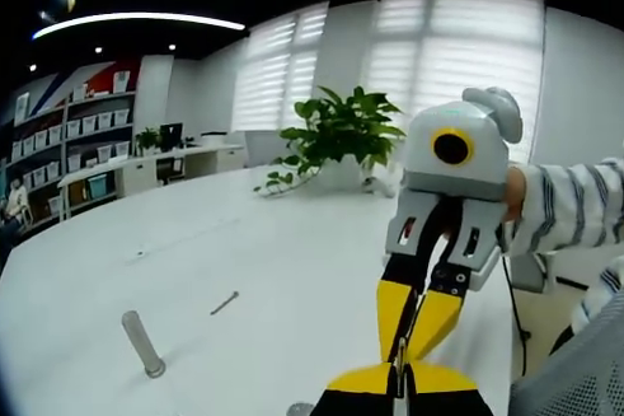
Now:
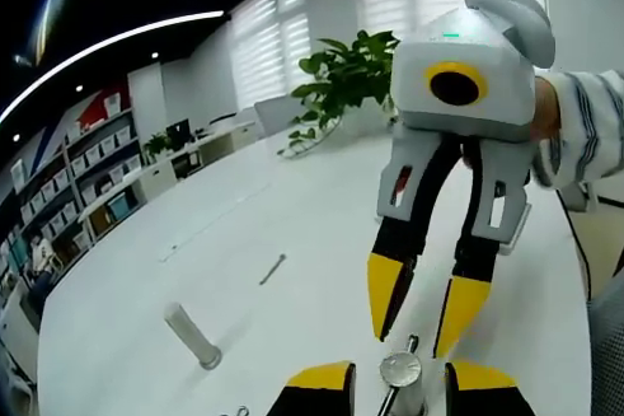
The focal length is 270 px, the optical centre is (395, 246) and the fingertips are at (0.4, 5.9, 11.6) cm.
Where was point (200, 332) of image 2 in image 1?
[150, 342]
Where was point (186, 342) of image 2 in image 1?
[136, 348]
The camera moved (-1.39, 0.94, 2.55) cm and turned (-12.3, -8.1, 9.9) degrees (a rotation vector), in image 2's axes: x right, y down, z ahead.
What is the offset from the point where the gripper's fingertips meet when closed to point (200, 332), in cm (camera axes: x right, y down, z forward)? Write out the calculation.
Same point in image 1: (150, 342)
Lens distortion: too large to triangulate
Depth ≈ 17.7 cm
Right of the camera ≈ -16.6 cm
Down from the camera ≈ 7.3 cm
From the fingertips = (right, down, depth) − fingertips = (-16.6, 7.3, 17.7) − (0.4, 5.9, 11.6) = (-17.0, 1.4, 6.1) cm
Would closing now pinch that exact spot? no
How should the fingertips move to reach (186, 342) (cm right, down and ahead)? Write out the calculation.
Same point in image 1: (136, 348)
Lens distortion: too large to triangulate
Depth ≈ 16.0 cm
Right of the camera ≈ -17.1 cm
Down from the camera ≈ 7.8 cm
From the fingertips = (right, down, depth) − fingertips = (-17.1, 7.8, 16.0) − (0.4, 5.9, 11.6) = (-17.5, 1.9, 4.4) cm
Would closing now pinch that exact spot? no
